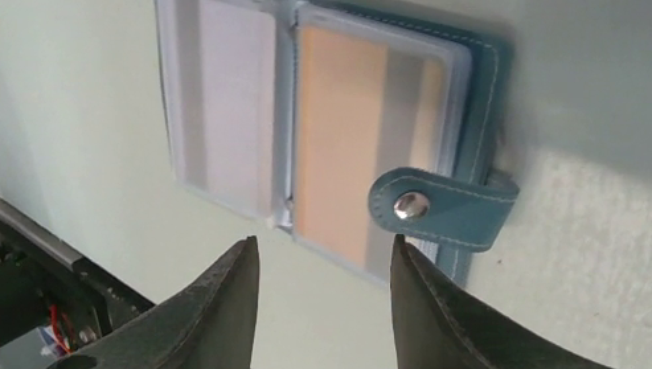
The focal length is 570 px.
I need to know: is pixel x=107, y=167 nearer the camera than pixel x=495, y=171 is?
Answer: No.
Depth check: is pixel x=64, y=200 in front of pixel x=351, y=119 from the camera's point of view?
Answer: No.
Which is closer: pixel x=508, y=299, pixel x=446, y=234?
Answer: pixel x=446, y=234
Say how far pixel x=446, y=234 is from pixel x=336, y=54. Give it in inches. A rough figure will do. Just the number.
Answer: 3
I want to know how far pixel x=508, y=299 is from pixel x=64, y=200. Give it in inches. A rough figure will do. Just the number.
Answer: 13
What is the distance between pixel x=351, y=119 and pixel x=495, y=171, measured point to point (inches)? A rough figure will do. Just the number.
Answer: 2
